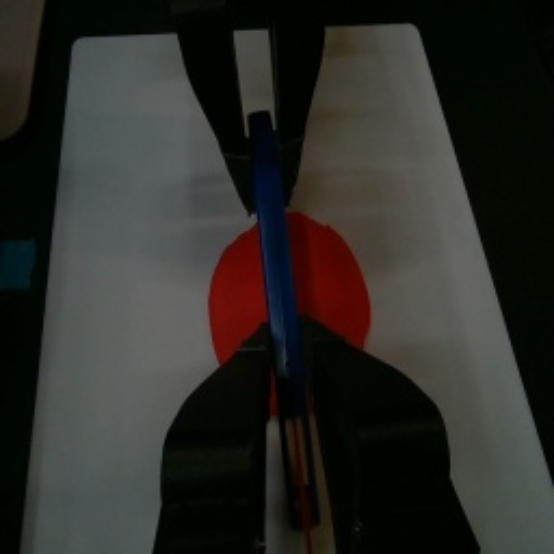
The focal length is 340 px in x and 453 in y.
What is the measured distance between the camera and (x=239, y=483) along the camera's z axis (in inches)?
2.75

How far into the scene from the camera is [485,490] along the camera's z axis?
173mm

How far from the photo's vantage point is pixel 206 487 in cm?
7.0

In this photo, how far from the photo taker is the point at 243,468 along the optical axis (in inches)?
2.75

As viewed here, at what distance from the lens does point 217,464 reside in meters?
0.070

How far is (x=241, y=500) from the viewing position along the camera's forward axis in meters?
0.070
